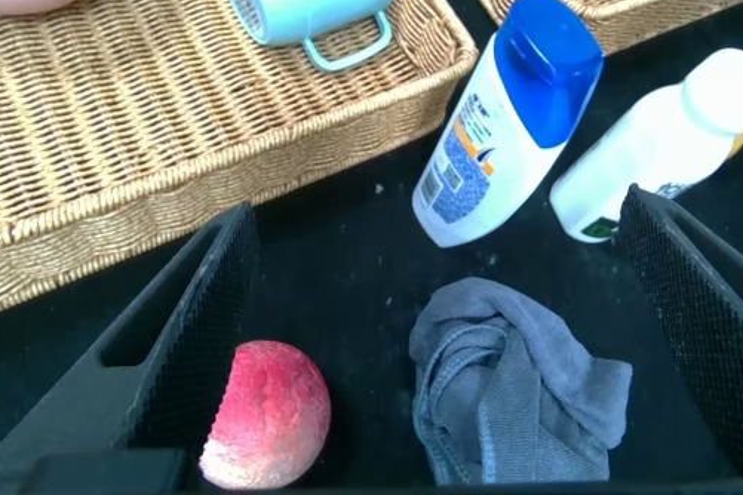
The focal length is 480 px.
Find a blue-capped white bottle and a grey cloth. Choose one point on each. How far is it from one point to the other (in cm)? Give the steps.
Blue-capped white bottle: pixel (525, 95), depth ≈ 19.5 cm
Grey cloth: pixel (519, 403), depth ≈ 22.3 cm
Offset across the image ≈ 13.6 cm
Depth offset = 22.3 − 19.5 = 2.8 cm
Total distance = √(offset across the image² + depth offset²) = √(13.6² + 2.8²) = 13.9 cm
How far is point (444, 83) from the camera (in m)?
0.294
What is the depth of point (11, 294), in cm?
24.3
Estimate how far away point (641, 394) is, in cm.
30.9
